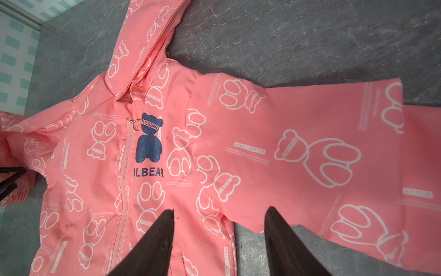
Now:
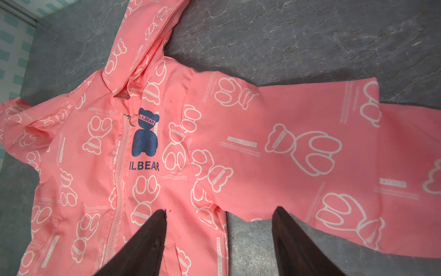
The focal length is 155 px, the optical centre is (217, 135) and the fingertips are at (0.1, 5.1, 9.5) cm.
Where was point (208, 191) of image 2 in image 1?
[215, 199]
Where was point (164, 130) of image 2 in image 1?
[167, 135]
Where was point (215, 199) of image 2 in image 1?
[221, 208]
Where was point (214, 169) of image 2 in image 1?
[220, 177]
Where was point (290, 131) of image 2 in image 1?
[302, 138]
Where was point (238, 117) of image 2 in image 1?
[245, 122]
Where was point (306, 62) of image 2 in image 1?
[318, 61]
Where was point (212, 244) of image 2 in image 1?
[219, 254]
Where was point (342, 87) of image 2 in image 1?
[361, 89]
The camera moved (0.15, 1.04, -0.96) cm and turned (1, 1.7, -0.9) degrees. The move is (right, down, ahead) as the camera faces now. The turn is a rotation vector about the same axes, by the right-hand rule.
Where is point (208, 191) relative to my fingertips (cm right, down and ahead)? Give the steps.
In image 1: (215, 199)
Lens distortion: small
Without the rotation = (215, 199) rotated by (-1, -1.7, 0.9) degrees = (209, 202)
Disparity in y = 202 - 191 = 11 px
Pixels from centre = 202 - 135 = 67 px
Depth = (focal length * move down - pixels from centre * move ahead) / disparity = (155 * 1.04 - 67 * (-0.96)) / 11 = (161.2 - (-64.32)) / 11 = 225.52 / 11 = 20.5 cm
Right of the camera: about -1.1 cm
Down from the camera: about 6.9 cm
Offset = (right, down, depth) - fingertips = (-1.1, 6.9, 20.5) - (0.1, 5.1, 9.5) = (-1.2, 1.8, 11.0) cm
Between the fingers? no
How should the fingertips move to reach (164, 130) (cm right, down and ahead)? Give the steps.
In image 1: (167, 135)
Lens distortion: small
Without the rotation = (167, 135) rotated by (-1, -1.7, 0.9) degrees = (162, 137)
Disparity in y = 137 - 130 = 7 px, too small to triangulate
Depth: about 25.0 cm
Right of the camera = (x - centre x) * depth / focal length = (164 - 217) * 25.0 / 155 = -8.5 cm
Down from the camera = (y - centre y) * depth / focal length = (130 - 135) * 25.0 / 155 = -0.8 cm
Offset = (right, down, depth) - fingertips = (-8.5, -0.8, 25.0) - (0.1, 5.1, 9.5) = (-8.6, -5.9, 15.5) cm
Between the fingers? no
